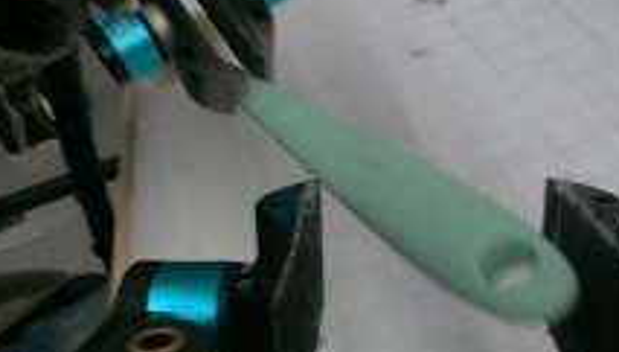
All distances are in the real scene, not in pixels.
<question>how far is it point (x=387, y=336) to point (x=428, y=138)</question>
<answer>Point (x=387, y=336) and point (x=428, y=138) sit about 0.094 metres from each other.</answer>
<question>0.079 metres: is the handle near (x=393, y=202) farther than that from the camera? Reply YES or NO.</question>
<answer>YES.</answer>
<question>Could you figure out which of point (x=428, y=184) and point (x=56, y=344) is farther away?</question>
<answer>Of the pair point (x=428, y=184) and point (x=56, y=344), the one farther out is point (x=56, y=344).</answer>
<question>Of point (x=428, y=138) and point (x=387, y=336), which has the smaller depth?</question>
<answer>When point (x=428, y=138) and point (x=387, y=336) are compared by distance to the camera, the closer is point (x=387, y=336).</answer>
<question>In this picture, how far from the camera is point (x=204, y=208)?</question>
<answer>The camera is separated from point (x=204, y=208) by 0.267 metres.</answer>
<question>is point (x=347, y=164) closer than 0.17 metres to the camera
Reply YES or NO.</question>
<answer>YES.</answer>
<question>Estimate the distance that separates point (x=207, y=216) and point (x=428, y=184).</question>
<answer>Taking depth into account, point (x=207, y=216) and point (x=428, y=184) are 0.170 metres apart.</answer>
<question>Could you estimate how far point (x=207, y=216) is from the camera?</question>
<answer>Along the camera's viewing axis, point (x=207, y=216) is 0.263 metres out.</answer>
